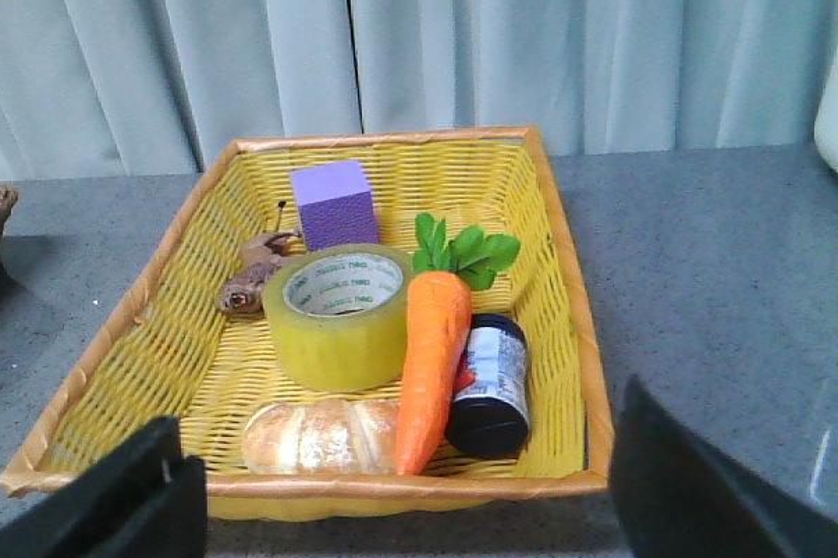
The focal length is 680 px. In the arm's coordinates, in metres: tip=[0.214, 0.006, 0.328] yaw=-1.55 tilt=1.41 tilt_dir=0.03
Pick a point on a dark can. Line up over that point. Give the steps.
Dark can: at (490, 409)
Going straight down, the gripper lands: below the image
Offset right in the image ~ 0.034 m
Offset up in the image ~ 0.195 m
Image right, in the arm's axes = (cos(yaw), sin(yaw)) = (cos(-1.55), sin(-1.55)) = (0.021, -1.000)
Image up, in the arm's axes = (-sin(yaw), cos(yaw)) = (1.000, 0.021)
Move = offset right * image right + offset up * image up = 0.034 * (0.021, -1.000) + 0.195 * (1.000, 0.021) = (0.196, -0.030) m
Goal = tip + move = (0.214, 0.006) + (0.196, -0.030) = (0.410, -0.024) m
Length of the move = sqrt(0.196**2 + (-0.030)**2) = 0.198 m
Lined up to begin with (within 0.02 m)? 0.198 >= 0.02, so no
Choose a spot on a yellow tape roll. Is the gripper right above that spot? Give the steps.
Yellow tape roll: at (354, 322)
Going straight down, the gripper lands: below the image
Offset right in the image ~ -0.040 m
Offset up in the image ~ 0.268 m
Image right, in the arm's axes = (cos(yaw), sin(yaw)) = (cos(-1.55), sin(-1.55)) = (0.021, -1.000)
Image up, in the arm's axes = (-sin(yaw), cos(yaw)) = (1.000, 0.021)
Move = offset right * image right + offset up * image up = -0.040 * (0.021, -1.000) + 0.268 * (1.000, 0.021) = (0.267, 0.046) m
Goal = tip + move = (0.214, 0.006) + (0.267, 0.046) = (0.481, 0.052) m
Length of the move = sqrt(0.267**2 + 0.046**2) = 0.271 m
Lined up (within 0.02 m)? 0.271 >= 0.02, so no
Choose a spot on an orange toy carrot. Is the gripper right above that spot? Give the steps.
Orange toy carrot: at (462, 266)
Going straight down, the gripper lands: below the image
Offset right in the image ~ 0.031 m
Offset up in the image ~ 0.304 m
Image right, in the arm's axes = (cos(yaw), sin(yaw)) = (cos(-1.55), sin(-1.55)) = (0.021, -1.000)
Image up, in the arm's axes = (-sin(yaw), cos(yaw)) = (1.000, 0.021)
Move = offset right * image right + offset up * image up = 0.031 * (0.021, -1.000) + 0.304 * (1.000, 0.021) = (0.305, -0.025) m
Goal = tip + move = (0.214, 0.006) + (0.305, -0.025) = (0.519, -0.019) m
Length of the move = sqrt(0.305**2 + (-0.025)**2) = 0.306 m
Lined up (within 0.02 m)? 0.306 >= 0.02, so no
